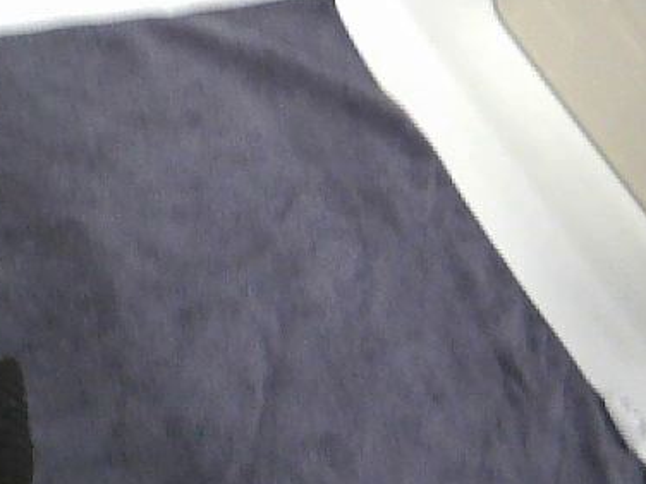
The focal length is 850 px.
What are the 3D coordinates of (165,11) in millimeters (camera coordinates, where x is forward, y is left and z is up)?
(429, 80, 118)

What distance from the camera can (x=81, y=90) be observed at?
0.379 m

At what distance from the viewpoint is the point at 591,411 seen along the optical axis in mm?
439

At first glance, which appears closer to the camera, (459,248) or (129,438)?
(129,438)

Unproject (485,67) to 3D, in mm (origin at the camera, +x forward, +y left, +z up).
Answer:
(555, -108, 116)

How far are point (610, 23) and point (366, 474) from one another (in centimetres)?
34.2

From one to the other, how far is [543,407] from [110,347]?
21.5 centimetres

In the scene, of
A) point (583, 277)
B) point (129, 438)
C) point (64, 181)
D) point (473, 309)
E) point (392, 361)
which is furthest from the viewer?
point (583, 277)

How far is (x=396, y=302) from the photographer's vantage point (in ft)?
1.343

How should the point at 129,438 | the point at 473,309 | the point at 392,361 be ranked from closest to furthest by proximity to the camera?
the point at 129,438 < the point at 392,361 < the point at 473,309

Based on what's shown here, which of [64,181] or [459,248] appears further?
[459,248]

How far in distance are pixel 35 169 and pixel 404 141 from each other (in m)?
0.205

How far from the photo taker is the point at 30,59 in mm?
373

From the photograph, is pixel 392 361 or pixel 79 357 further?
pixel 392 361

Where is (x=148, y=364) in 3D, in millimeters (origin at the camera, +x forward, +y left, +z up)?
(332, 67, -47)

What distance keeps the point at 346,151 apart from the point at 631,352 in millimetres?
199

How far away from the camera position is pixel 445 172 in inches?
18.86

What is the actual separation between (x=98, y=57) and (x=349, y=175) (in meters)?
0.136

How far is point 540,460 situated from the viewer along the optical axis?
40.3 cm

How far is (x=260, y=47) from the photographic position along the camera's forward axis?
450 mm

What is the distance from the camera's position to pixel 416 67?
516mm

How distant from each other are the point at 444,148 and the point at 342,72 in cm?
7.4

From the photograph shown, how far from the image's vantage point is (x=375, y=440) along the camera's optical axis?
1.193ft
